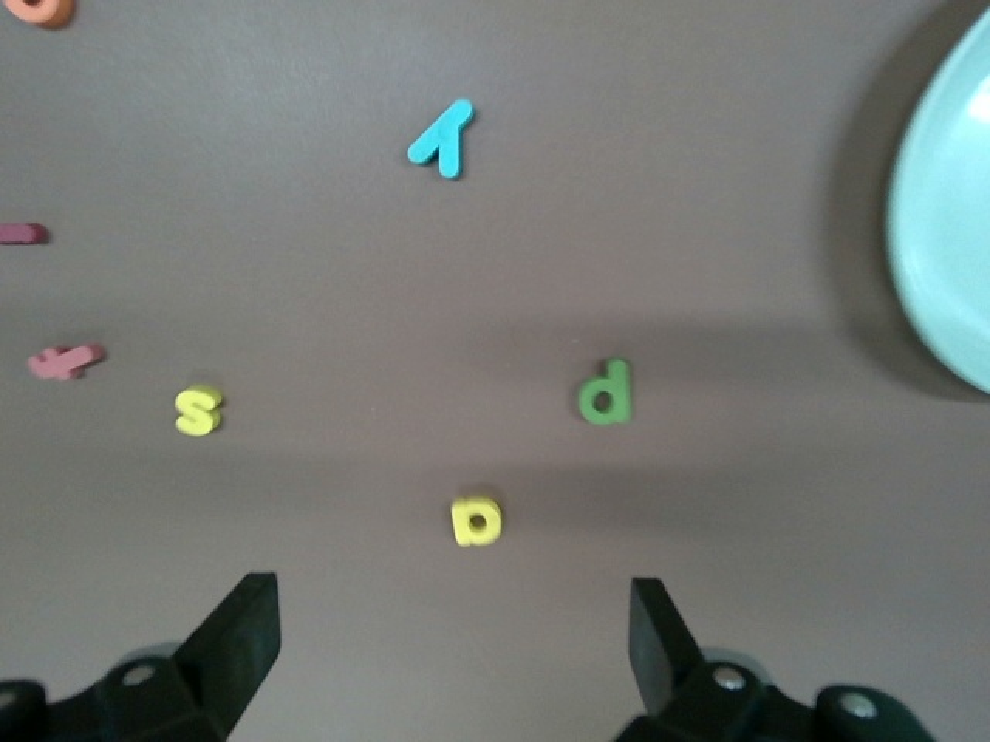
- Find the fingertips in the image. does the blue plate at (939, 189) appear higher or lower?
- In the image, the blue plate at (939, 189) appears higher than the fingertips.
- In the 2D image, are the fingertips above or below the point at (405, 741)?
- The fingertips appear above the point at (405, 741) in the 2D image.
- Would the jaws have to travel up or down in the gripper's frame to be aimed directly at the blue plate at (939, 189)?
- It's up in the gripper's frame.
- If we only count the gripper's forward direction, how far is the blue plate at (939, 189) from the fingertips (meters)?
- 0.110 m or so.
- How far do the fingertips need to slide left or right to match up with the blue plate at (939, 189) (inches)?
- Best guess: 8.1 in to the right.
